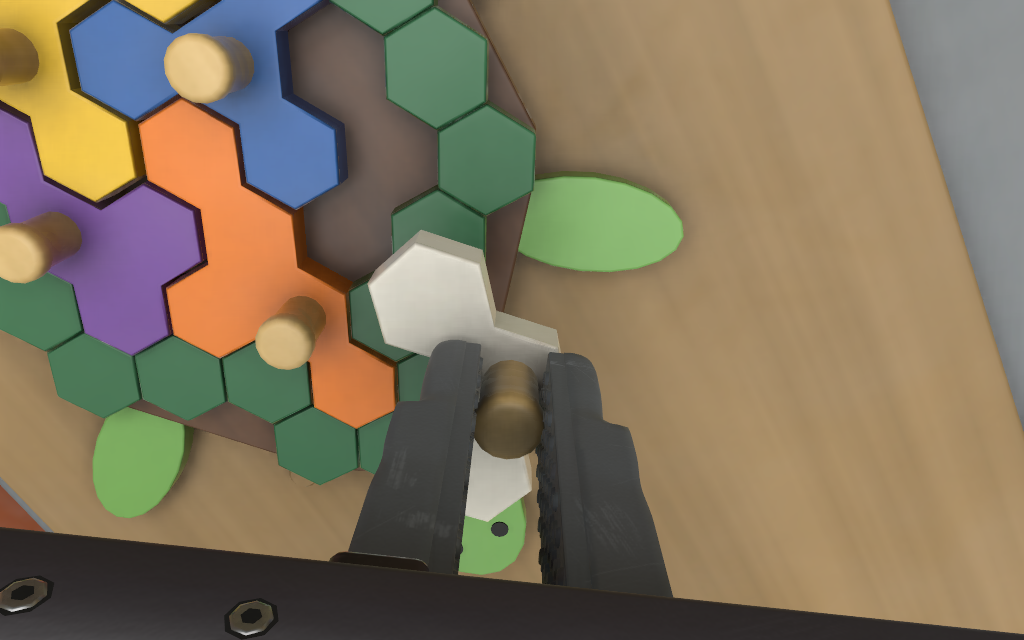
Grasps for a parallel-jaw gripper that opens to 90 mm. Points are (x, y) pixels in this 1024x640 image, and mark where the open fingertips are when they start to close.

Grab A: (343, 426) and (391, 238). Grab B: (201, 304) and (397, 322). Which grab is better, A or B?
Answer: B

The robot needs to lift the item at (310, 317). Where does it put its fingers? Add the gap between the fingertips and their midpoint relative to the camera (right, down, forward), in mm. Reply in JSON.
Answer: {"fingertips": [[242, 283], [357, 354]], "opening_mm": 37, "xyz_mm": [-59, 0, 201]}

